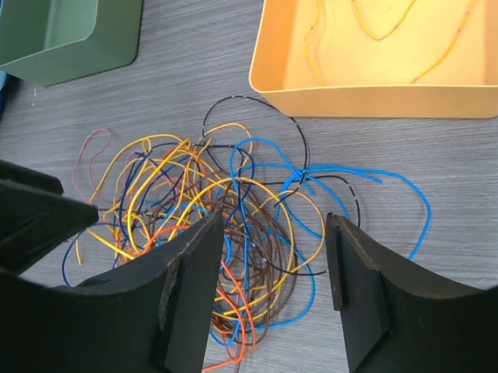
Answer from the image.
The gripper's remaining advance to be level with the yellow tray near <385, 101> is one hundred sixteen millimetres.
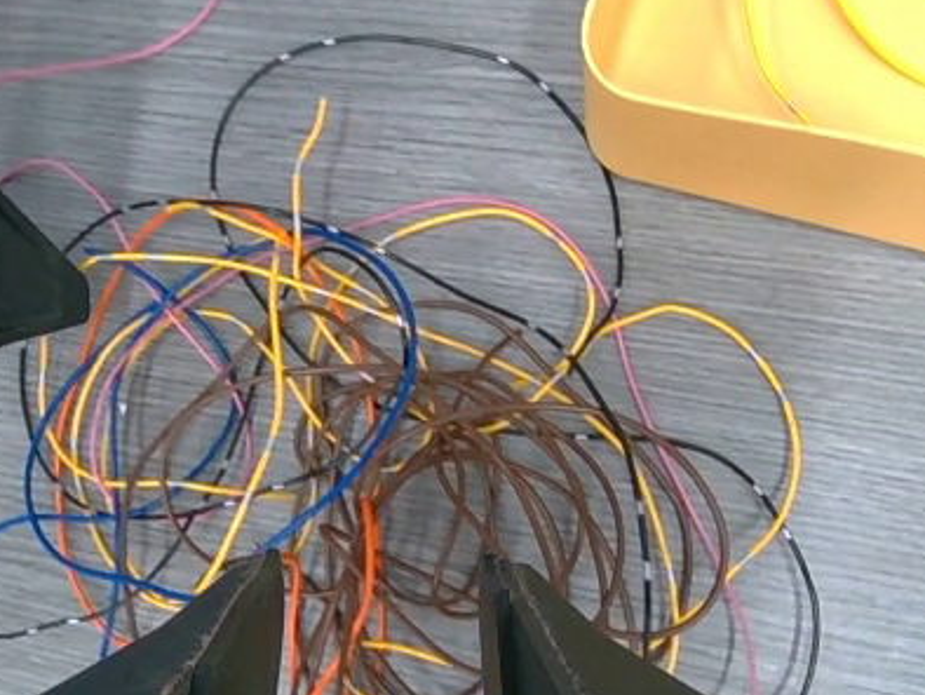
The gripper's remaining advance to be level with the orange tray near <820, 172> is ninety-three millimetres.
